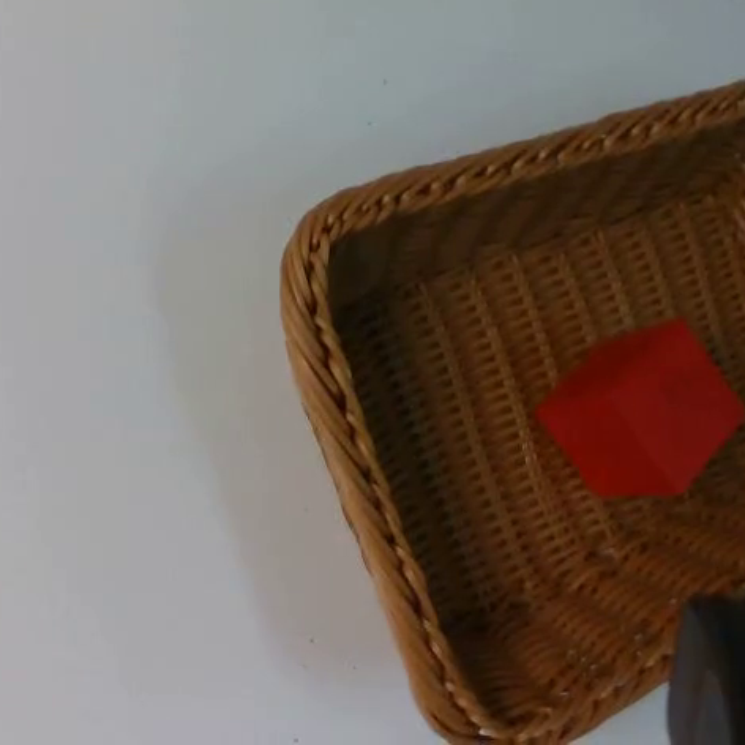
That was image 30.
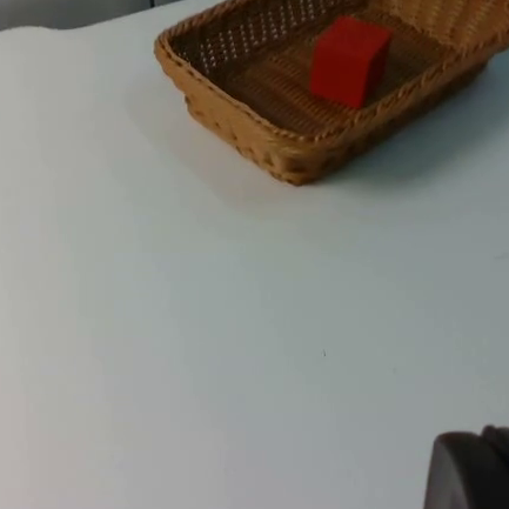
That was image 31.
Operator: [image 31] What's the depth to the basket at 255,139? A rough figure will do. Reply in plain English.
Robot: Depth: 0.54 meters.
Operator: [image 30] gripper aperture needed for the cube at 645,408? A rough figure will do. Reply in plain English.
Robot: roughly 0.07 meters
